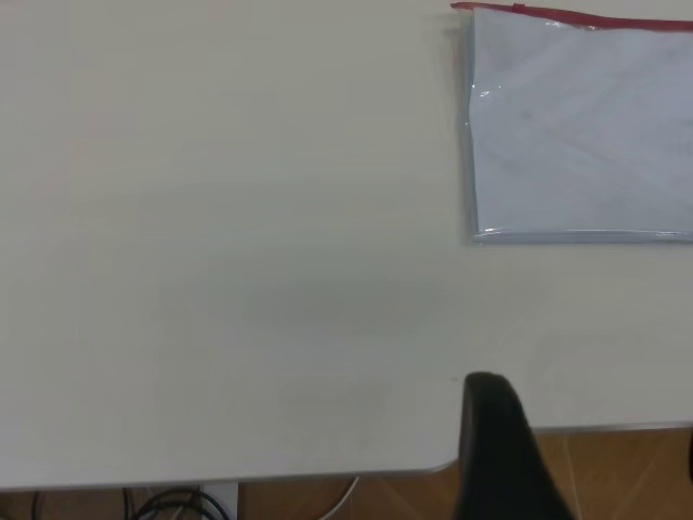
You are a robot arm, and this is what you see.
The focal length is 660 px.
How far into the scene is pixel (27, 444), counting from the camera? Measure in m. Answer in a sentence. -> Pixel (27, 444) has a depth from the camera of 0.451 meters.
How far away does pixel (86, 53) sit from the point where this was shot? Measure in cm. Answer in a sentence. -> Seen from the camera, pixel (86, 53) lies at a depth of 58.9 centimeters.
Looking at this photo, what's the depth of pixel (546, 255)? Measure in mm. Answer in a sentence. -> The distance from the camera to pixel (546, 255) is 523 millimeters.
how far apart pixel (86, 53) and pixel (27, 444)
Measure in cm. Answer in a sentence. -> The distance separating pixel (86, 53) and pixel (27, 444) is roughly 33.8 centimeters.
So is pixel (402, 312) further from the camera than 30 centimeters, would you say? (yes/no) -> Yes
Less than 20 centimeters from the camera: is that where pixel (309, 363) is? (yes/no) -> No
